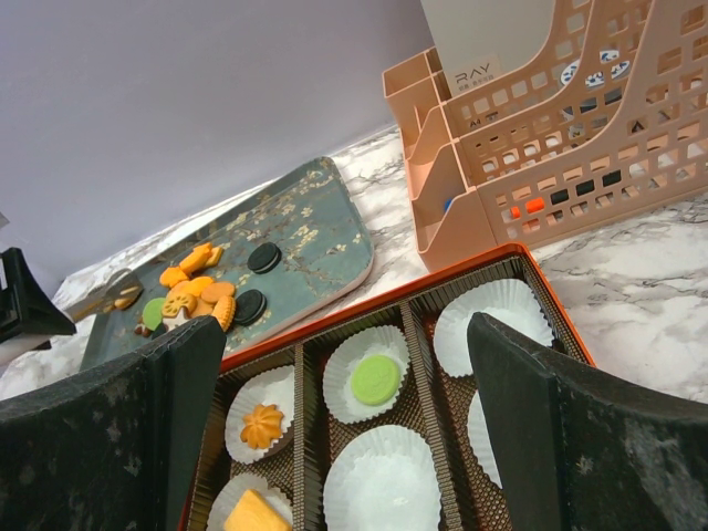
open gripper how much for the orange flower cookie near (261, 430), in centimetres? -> 3 centimetres.
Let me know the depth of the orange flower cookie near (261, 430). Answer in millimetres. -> 388 millimetres.
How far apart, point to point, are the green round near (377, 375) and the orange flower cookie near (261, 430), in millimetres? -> 117 millimetres.
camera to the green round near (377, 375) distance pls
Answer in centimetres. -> 37 centimetres.
